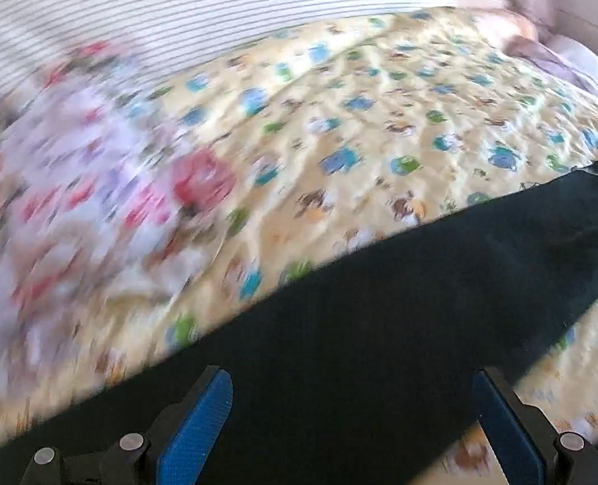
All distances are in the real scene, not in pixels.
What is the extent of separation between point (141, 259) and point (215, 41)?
1.026 feet

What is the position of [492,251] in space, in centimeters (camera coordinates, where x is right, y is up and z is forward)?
(12.7, -0.4, 20.3)

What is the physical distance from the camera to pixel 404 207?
25.0 cm

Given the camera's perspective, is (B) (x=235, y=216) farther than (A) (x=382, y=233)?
Yes

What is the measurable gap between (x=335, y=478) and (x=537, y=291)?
16.2 cm

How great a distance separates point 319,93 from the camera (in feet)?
1.24

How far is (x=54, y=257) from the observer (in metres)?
0.23

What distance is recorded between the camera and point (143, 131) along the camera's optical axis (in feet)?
1.06

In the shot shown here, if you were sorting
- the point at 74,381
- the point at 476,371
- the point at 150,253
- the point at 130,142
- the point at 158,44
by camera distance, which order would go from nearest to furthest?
the point at 476,371 < the point at 74,381 < the point at 150,253 < the point at 130,142 < the point at 158,44

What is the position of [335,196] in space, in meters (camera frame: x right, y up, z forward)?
(0.028, 0.036, 0.266)

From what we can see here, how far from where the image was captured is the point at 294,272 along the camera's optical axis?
23.4cm

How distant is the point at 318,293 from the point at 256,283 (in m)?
0.05

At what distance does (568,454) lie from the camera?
1.94 inches

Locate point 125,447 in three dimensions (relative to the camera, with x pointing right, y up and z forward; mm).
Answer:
(-45, -48, 66)

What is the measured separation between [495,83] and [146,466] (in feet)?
1.67

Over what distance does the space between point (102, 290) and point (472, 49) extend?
61.9 centimetres

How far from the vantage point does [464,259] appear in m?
0.20

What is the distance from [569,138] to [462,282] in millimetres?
264

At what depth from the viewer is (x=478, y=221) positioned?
22.0 cm

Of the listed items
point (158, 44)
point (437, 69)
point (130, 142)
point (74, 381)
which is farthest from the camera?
point (437, 69)

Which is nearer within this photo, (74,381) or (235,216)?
(74,381)

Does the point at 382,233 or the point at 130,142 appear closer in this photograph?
the point at 382,233

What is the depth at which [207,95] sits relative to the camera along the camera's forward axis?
36.5 cm
